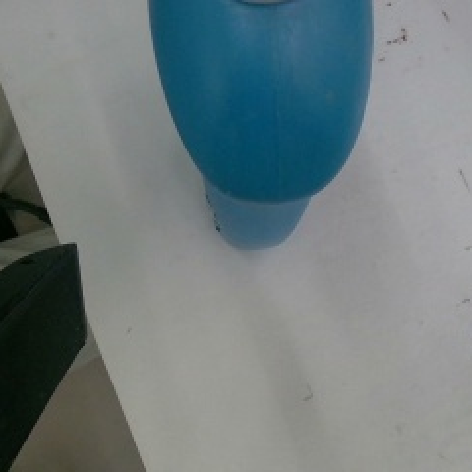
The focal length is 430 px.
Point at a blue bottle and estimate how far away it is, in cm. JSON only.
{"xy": [264, 59], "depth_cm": 9.2}
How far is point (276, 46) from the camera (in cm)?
9.1
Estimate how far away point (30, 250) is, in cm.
40.8
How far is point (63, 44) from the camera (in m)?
0.268
